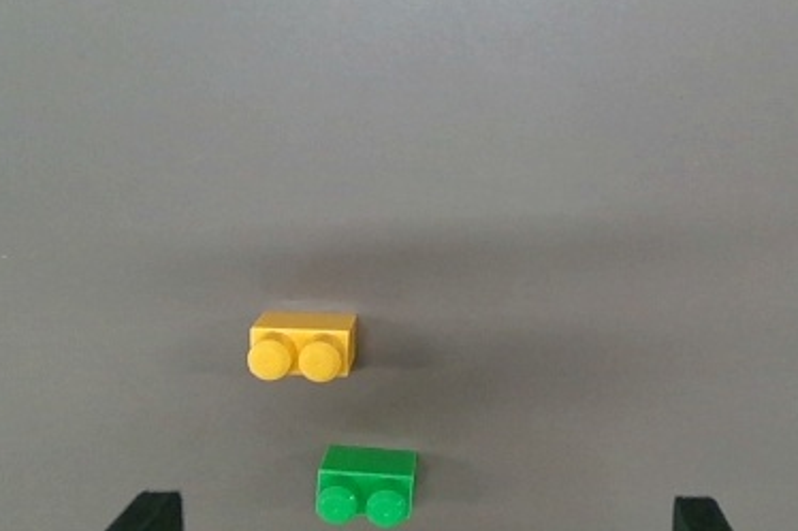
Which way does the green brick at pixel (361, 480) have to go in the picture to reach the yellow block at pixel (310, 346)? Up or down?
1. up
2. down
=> 1
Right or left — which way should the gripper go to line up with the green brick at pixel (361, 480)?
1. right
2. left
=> 2
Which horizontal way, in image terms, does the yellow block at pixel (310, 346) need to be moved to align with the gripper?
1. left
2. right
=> 2
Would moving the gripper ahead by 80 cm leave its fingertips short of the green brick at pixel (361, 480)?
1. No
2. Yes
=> 1
